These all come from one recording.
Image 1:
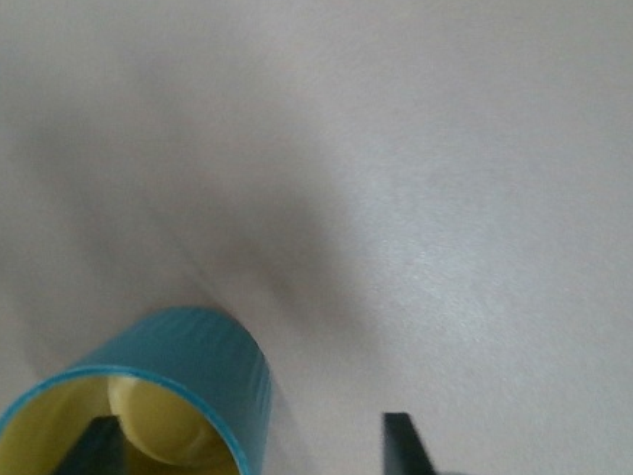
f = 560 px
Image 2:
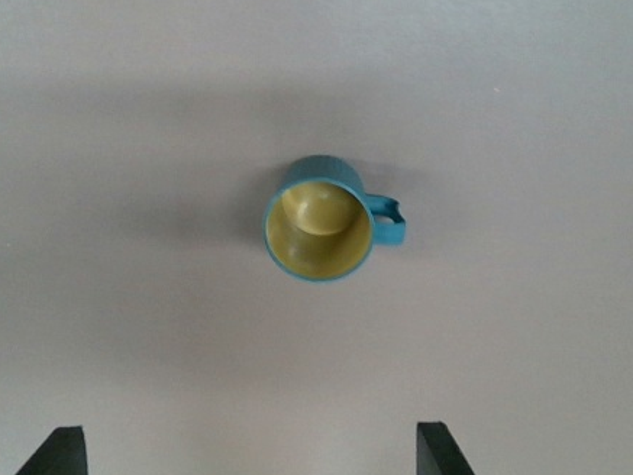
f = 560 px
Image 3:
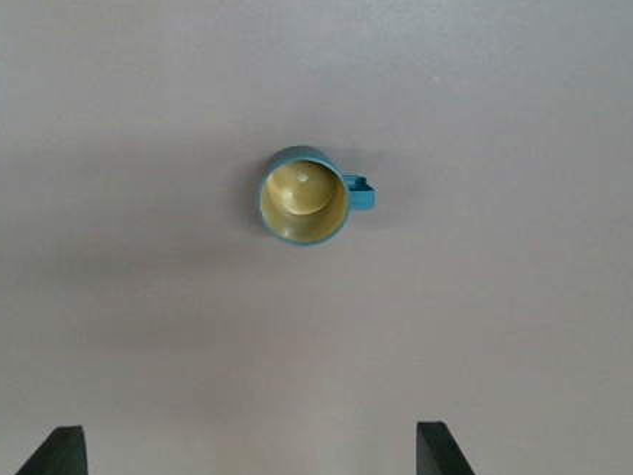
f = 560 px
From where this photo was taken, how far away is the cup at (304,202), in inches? The range from the camera to the cup at (304,202) is 23.1 in.
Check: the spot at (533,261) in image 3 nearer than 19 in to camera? No.
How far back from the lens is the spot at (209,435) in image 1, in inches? Looking through the camera, the spot at (209,435) in image 1 is about 9.3 in away.
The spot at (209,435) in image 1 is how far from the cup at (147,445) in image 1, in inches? The distance from the cup at (147,445) in image 1 to the spot at (209,435) in image 1 is 1.0 in.
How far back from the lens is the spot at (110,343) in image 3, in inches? The spot at (110,343) in image 3 appears at a camera distance of 25.1 in.
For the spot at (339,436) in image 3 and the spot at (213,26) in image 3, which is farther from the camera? Measured from the camera, the farther of the spot at (339,436) in image 3 and the spot at (213,26) in image 3 is the spot at (339,436) in image 3.
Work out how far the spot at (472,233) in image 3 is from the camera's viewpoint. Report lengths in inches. As far as I can tell, the spot at (472,233) in image 3 is 24.1 in from the camera.
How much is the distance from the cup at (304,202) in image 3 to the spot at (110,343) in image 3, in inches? The real-world distance between the cup at (304,202) in image 3 and the spot at (110,343) in image 3 is approximately 11.1 in.
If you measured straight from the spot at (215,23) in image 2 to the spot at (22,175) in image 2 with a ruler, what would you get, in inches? The spot at (215,23) in image 2 and the spot at (22,175) in image 2 sit about 9.1 in from each other.
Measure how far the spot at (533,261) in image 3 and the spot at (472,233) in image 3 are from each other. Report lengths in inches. The distance from the spot at (533,261) in image 3 to the spot at (472,233) in image 3 is 3.0 in.
